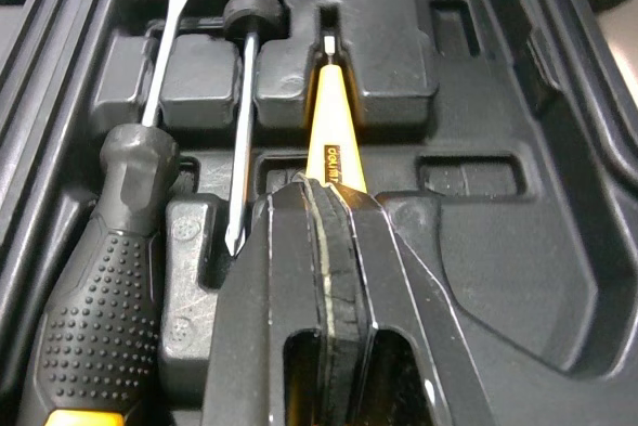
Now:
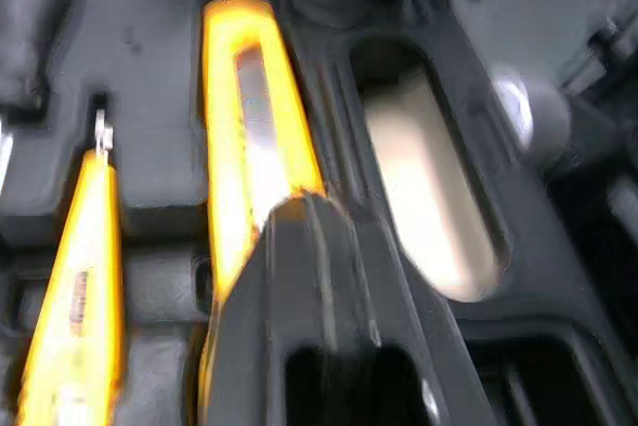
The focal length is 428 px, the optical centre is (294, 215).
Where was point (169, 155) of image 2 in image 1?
[396, 48]
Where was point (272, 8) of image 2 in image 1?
out of view
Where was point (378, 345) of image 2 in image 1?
on the gripper
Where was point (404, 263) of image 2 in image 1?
on the gripper
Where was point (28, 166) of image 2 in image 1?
[276, 67]
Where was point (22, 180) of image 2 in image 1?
[273, 78]
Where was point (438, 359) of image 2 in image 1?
on the gripper
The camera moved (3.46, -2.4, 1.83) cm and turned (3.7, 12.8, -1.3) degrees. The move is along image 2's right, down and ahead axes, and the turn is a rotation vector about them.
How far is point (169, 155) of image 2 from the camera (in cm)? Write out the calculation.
Same point in image 1: (396, 48)
Lens distortion: small
With the camera's turn undone = (396, 48) rotated by (-3.7, -12.8, 1.3) degrees = (301, 84)
Parallax in x = 301 - 169 = 132 px
Pixels from centre = 301 - 294 = 7 px
Depth = (focal length * move right - pixels from centre * move ahead) / parallax = (428 * 3.46 - 7 * 1.83) / 132 = (1480.88 - 12.81) / 132 = 1468.07 / 132 = 11.1 cm
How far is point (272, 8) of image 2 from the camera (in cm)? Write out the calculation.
Same point in image 1: out of view, so can't triangulate
Depth by eye ~ 15.0 cm
